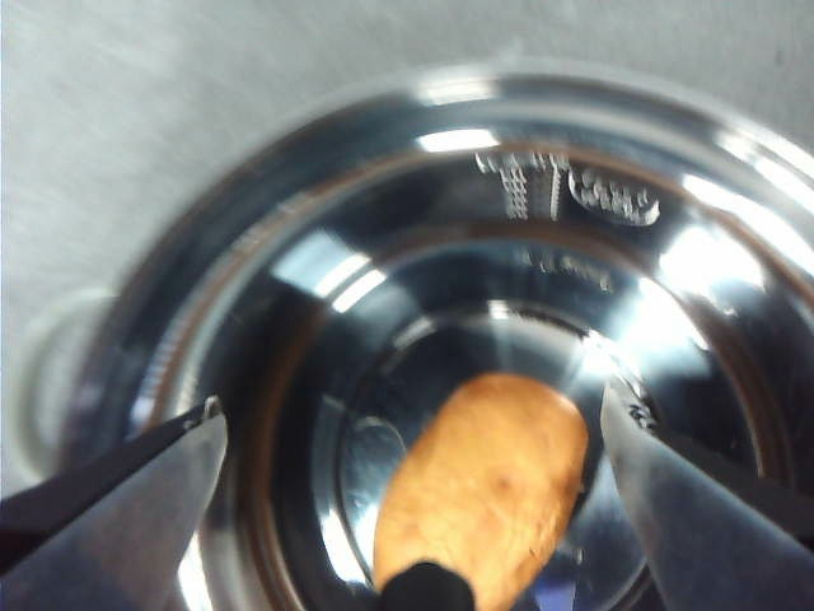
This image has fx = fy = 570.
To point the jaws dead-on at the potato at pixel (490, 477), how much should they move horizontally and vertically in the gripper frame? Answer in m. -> You'd move 0.022 meters right and 0.037 meters down.
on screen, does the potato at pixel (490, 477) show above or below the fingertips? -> In the picture, the potato at pixel (490, 477) is below the fingertips.
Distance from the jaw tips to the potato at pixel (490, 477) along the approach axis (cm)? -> The potato at pixel (490, 477): 2.4 centimeters.
